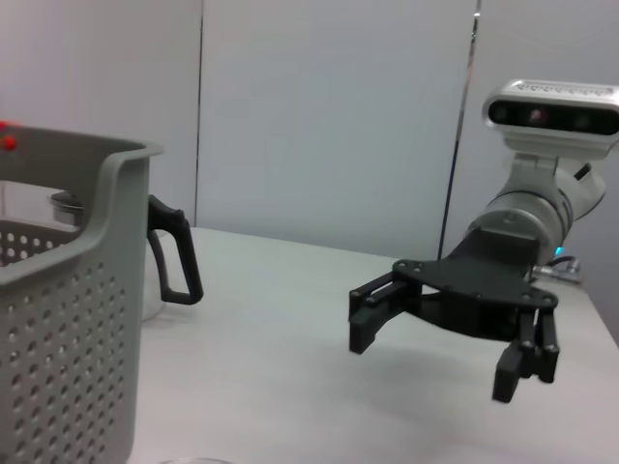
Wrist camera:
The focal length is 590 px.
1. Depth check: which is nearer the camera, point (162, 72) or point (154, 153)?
point (154, 153)
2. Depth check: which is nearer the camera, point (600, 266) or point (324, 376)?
point (324, 376)
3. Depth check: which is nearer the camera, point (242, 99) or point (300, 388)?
point (300, 388)
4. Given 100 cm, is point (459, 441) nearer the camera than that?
Yes.
